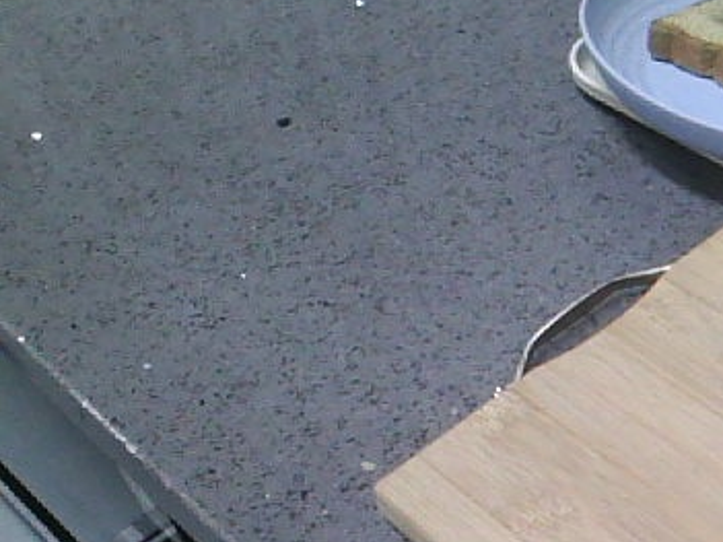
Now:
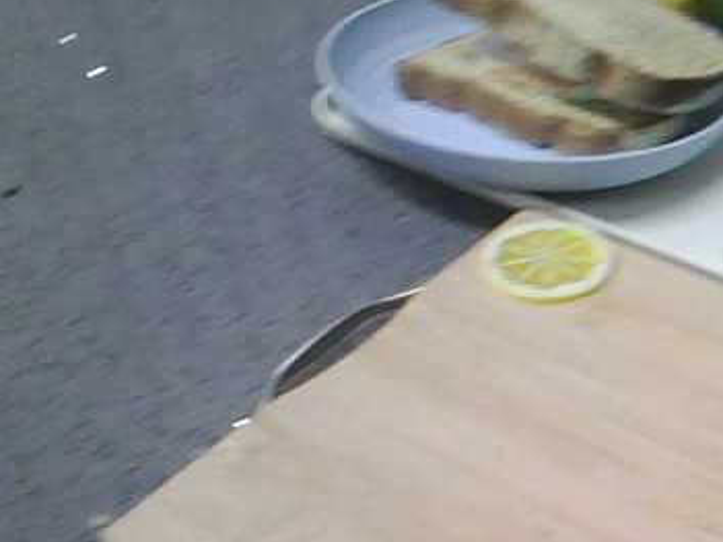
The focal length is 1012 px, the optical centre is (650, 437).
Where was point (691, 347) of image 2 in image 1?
out of view
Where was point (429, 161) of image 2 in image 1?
[686, 132]
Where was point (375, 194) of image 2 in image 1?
[624, 157]
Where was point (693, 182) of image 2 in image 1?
out of view
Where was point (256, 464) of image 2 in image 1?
[512, 438]
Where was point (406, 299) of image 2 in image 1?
[654, 278]
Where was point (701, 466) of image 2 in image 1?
out of view
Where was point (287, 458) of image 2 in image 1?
[540, 435]
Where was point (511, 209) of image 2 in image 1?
out of view
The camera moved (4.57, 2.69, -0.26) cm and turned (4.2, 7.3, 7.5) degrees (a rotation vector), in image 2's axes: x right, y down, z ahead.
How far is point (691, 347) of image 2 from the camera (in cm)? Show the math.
In image 1: out of view, so can't triangulate
Depth ≈ 42.2 cm
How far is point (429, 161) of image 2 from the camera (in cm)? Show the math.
In image 1: (686, 132)
Lens distortion: small
Corrected for the turn = (686, 132) rotated by (-4.2, -7.3, -7.5) degrees = (523, 216)
Shift in x = 523 - 429 = 94 px
Pixels from centre = 523 - 650 = -127 px
Depth = (focal length × move right - pixels from centre × move ahead) / shift = (1012 × 4.57 - (-127) × (-0.26)) / 94 = (4624.84 - 33.02) / 94 = 4591.82 / 94 = 48.8 cm
